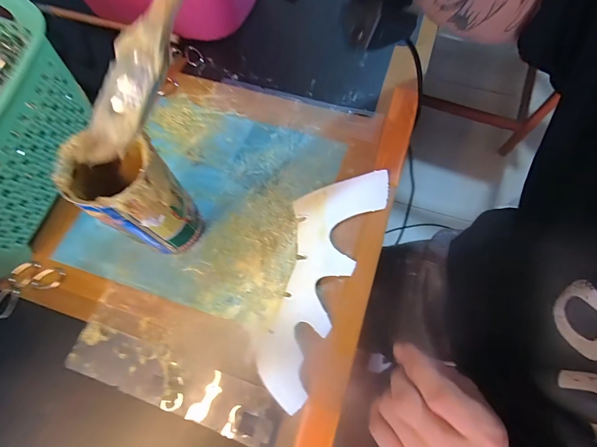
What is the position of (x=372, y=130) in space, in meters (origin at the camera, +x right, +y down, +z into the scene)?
(0.084, -0.105, 0.364)

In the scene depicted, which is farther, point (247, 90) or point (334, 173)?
point (247, 90)

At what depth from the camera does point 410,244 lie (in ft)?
1.761

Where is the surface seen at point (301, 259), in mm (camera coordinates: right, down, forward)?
(3, 35, 311)

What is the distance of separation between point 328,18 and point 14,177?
1.157 feet

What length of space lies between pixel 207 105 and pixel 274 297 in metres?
0.248

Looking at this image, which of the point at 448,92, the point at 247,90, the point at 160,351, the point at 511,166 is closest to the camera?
the point at 160,351

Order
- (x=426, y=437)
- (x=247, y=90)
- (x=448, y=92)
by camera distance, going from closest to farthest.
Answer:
1. (x=426, y=437)
2. (x=247, y=90)
3. (x=448, y=92)

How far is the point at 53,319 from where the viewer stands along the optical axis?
0.307 m

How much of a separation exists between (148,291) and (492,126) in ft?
4.311

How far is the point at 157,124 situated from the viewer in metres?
0.385

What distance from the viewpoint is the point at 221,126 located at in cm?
37.8

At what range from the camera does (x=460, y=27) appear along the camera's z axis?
29.9 cm

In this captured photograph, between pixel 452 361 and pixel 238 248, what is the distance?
0.300 meters

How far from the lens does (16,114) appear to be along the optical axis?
0.274m

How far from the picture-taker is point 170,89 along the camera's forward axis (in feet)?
1.320

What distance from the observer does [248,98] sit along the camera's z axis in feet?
1.287

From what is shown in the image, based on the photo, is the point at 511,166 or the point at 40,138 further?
the point at 511,166

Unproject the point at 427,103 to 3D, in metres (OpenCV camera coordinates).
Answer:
(0.472, -0.440, 1.173)

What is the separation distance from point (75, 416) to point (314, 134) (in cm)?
35.1

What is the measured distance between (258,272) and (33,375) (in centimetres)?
22.1

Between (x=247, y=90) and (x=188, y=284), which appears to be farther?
(x=247, y=90)

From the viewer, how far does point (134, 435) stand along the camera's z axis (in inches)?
10.55
